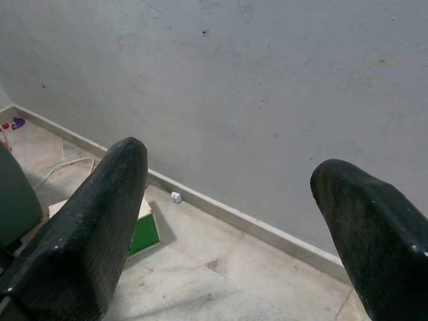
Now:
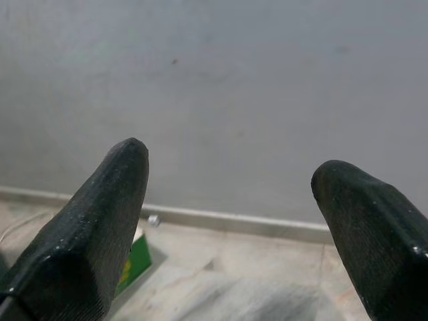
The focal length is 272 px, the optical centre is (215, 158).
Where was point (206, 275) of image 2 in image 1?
[206, 273]
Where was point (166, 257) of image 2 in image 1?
[175, 239]
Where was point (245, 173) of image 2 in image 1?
[272, 182]
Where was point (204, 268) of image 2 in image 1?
[207, 265]
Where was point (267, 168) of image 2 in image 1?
[299, 185]
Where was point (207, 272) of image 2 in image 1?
[208, 270]
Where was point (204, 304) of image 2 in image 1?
[193, 303]
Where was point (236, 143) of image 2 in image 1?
[266, 146]
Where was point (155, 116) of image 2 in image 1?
[181, 92]
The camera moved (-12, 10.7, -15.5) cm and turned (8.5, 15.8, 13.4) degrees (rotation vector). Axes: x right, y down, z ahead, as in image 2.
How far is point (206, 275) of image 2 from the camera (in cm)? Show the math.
Match in image 1: (206, 273)
Lens distortion: small
With the camera's turn undone = (206, 273) rotated by (-8.5, -15.8, -13.4) degrees = (161, 337)
Parallax in y = 337 - 275 = 62 px
Pixels from centre = 337 - 158 = 179 px
Depth = (focal length * move down - pixels from centre * move ahead) / parallax = (272 * 10.7 - 179 * (-15.5)) / 62 = (2910.4 - (-2774.5)) / 62 = 5684.9 / 62 = 91.7 cm
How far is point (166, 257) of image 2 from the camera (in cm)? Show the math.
Match in image 1: (175, 239)
Lens distortion: small
With the camera's turn undone = (175, 239) rotated by (-8.5, -15.8, -13.4) degrees = (117, 311)
Parallax in y = 311 - 257 = 54 px
Pixels from centre = 311 - 158 = 153 px
Depth = (focal length * move down - pixels from centre * move ahead) / parallax = (272 * 10.7 - 153 * (-15.5)) / 54 = (2910.4 - (-2371.5)) / 54 = 5281.9 / 54 = 97.8 cm
